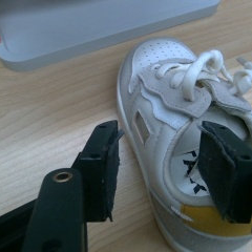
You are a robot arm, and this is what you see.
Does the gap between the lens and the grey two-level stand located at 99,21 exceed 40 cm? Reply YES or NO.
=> NO
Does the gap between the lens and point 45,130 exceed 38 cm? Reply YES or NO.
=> NO
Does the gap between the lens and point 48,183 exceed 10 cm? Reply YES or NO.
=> NO
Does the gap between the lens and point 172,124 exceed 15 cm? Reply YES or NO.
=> NO
